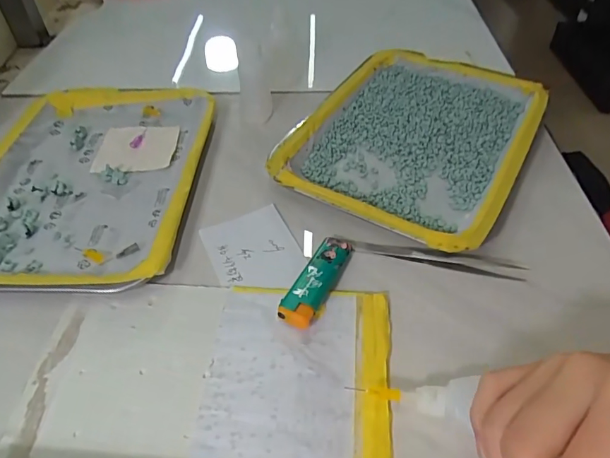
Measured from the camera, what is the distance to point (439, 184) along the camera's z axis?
0.392 metres

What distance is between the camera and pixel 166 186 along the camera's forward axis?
399 mm

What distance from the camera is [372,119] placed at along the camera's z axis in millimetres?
446

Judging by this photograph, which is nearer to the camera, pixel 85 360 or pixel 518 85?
pixel 85 360

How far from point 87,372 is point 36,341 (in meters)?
0.048

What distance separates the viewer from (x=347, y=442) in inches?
9.76

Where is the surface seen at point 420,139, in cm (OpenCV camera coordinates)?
(10.7, -8.3, 42.7)

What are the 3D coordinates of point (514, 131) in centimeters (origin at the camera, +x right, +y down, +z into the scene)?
(19.8, -9.2, 43.3)

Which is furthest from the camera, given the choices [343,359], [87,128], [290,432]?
[87,128]

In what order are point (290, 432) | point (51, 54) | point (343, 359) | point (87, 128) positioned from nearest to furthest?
point (290, 432), point (343, 359), point (87, 128), point (51, 54)

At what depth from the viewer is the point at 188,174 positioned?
381 mm

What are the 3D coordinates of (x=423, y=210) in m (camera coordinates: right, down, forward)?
(0.095, -0.014, 0.368)

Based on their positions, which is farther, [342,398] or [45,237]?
[45,237]

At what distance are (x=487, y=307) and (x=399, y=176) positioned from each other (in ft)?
0.457

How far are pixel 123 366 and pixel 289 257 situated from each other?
0.434 feet

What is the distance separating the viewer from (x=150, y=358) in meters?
0.286

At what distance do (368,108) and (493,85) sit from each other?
14.2 centimetres

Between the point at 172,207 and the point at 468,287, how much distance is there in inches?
8.96

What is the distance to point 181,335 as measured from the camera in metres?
0.299

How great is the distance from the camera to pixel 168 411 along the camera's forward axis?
0.264 m

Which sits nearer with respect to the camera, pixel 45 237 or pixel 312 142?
pixel 45 237

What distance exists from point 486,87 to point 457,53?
0.421m

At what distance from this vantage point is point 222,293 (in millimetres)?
320
